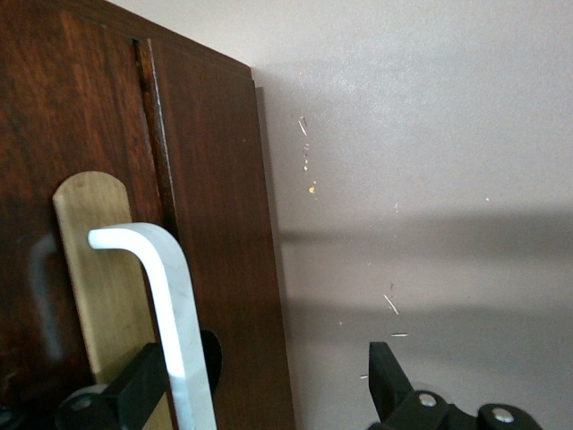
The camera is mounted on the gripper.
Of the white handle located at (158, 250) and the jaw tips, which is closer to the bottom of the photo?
The jaw tips are nearer the bottom of the photo than the white handle located at (158, 250).
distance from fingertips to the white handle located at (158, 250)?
Looks like 77 millimetres.
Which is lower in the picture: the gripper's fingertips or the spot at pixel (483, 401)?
The spot at pixel (483, 401) is lower in the picture.
